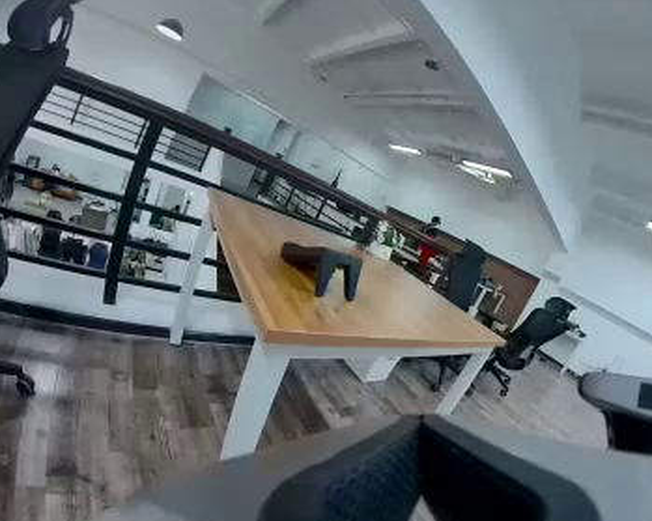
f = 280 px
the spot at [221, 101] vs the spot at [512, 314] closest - the spot at [512, 314]
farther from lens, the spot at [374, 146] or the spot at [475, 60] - the spot at [374, 146]
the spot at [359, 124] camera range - 641 cm
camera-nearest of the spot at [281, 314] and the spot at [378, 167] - the spot at [281, 314]
